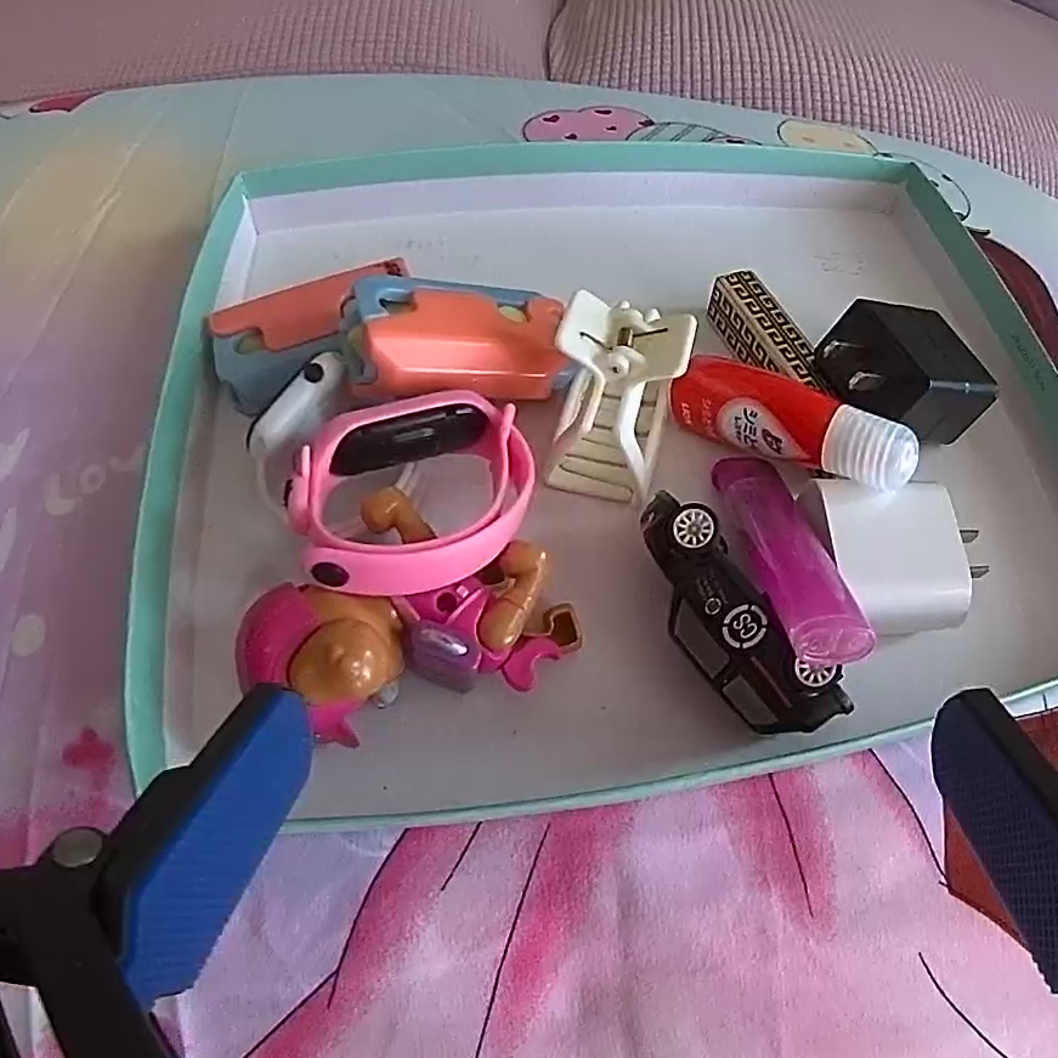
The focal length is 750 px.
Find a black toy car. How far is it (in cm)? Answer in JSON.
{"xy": [725, 624], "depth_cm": 17.3}
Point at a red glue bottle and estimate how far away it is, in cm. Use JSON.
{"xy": [739, 406], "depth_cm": 21.1}
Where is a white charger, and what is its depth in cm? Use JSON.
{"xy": [894, 543], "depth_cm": 19.0}
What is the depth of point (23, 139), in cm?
29.5
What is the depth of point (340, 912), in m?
0.150
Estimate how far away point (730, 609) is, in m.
0.173
